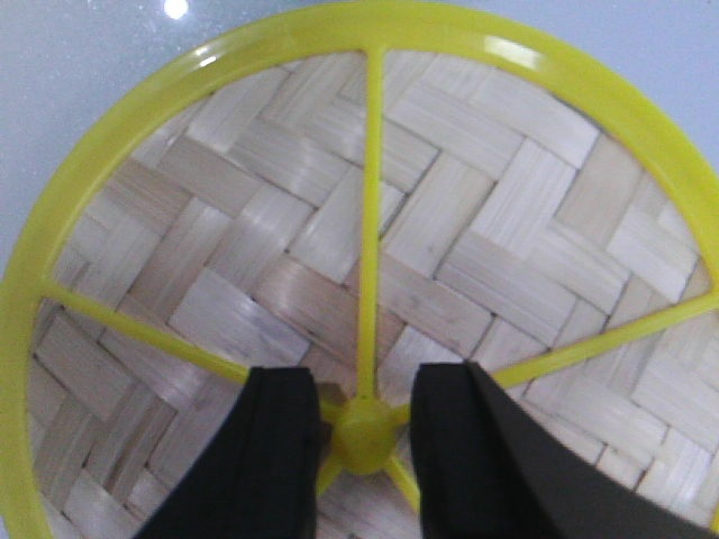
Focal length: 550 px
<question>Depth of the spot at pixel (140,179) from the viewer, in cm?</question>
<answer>Depth: 15.1 centimetres.</answer>
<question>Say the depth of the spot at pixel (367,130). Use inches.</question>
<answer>I'd estimate 5.6 inches.</answer>
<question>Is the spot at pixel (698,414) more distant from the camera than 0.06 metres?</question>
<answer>Yes</answer>
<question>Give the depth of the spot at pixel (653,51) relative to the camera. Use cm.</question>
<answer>It's roughly 16.9 centimetres from the lens.</answer>
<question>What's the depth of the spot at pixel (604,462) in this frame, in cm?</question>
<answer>13.8 centimetres or so.</answer>
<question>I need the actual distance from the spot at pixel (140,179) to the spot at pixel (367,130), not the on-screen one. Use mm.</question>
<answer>Close to 63 millimetres.</answer>
